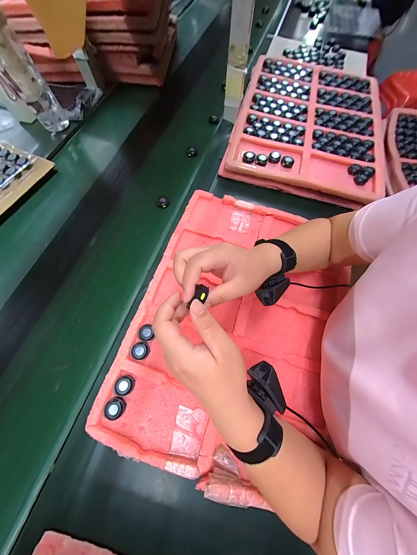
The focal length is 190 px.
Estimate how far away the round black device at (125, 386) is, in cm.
31.2
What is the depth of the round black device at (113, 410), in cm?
30.0
